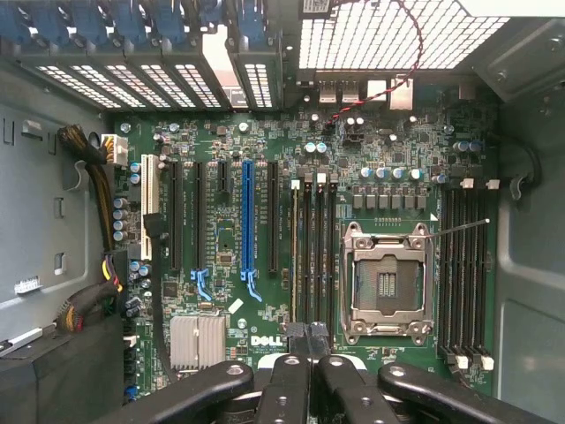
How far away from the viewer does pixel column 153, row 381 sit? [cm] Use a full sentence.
As far as I can tell, pixel column 153, row 381 is 29.9 centimeters from the camera.
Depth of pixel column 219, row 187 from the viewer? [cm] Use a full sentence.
In this image, the depth of pixel column 219, row 187 is roughly 28.5 centimeters.
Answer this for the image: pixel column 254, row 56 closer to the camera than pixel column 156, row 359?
Yep
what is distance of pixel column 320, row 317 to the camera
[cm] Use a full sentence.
The depth of pixel column 320, row 317 is 29.2 centimeters.
